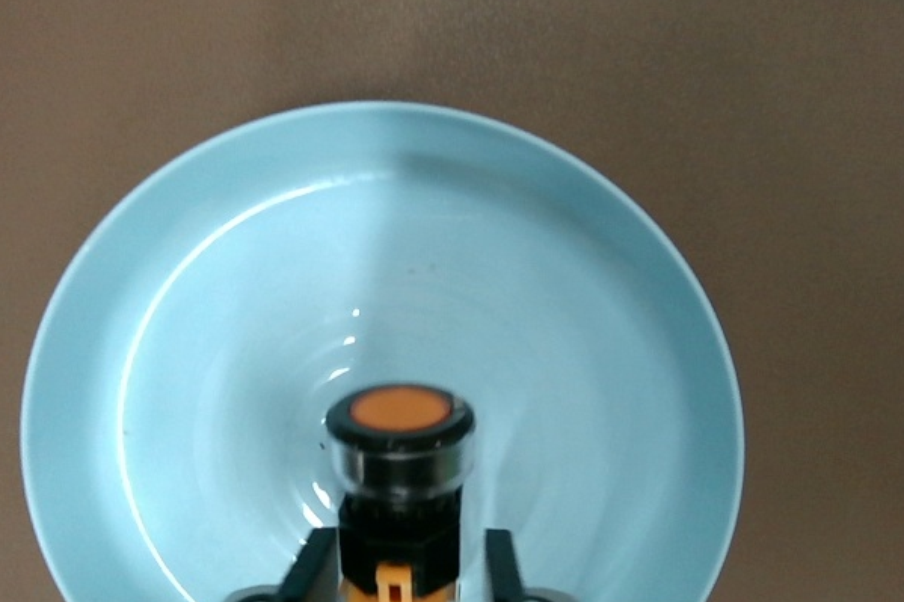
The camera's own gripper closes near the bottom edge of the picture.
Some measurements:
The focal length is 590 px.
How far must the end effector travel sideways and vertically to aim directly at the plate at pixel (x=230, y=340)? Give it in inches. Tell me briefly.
About 1.9 inches left and 2.7 inches up.
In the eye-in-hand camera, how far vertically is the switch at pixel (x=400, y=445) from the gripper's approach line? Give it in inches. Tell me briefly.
A correction of 1.9 inches up.
